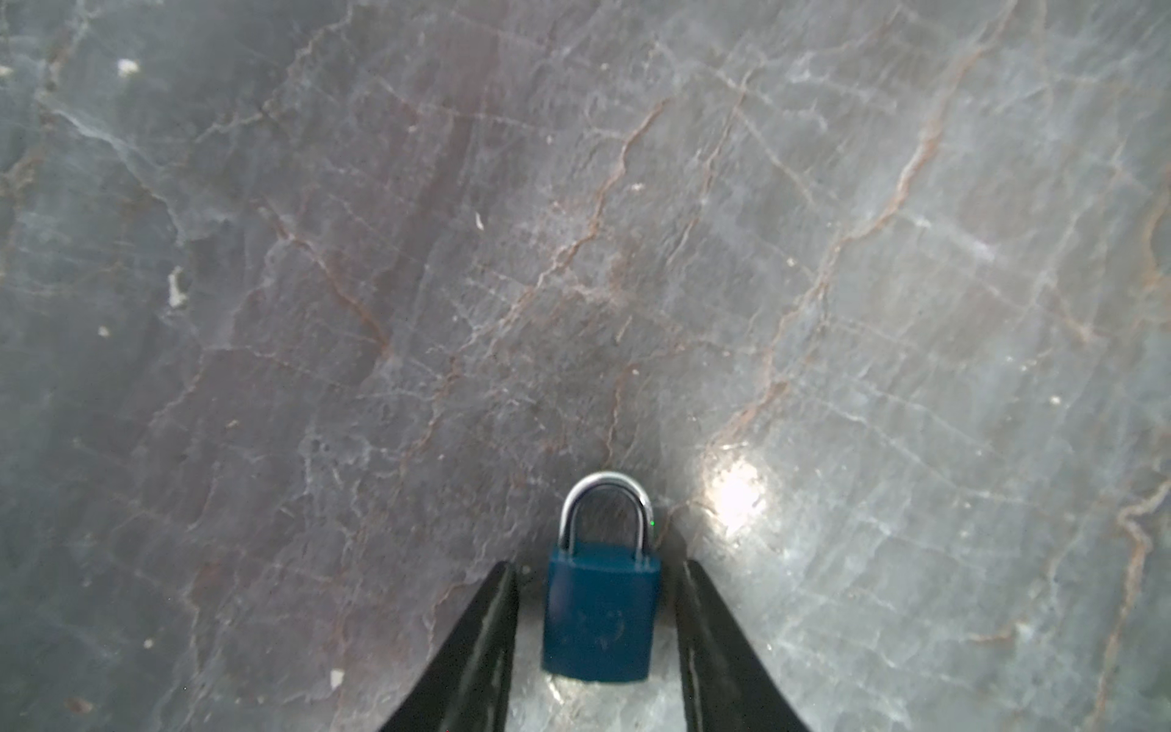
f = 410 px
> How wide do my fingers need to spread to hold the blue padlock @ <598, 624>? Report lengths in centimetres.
Around 2.5 centimetres, I'd say.
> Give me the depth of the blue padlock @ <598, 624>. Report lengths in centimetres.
I'd estimate 8.8 centimetres.
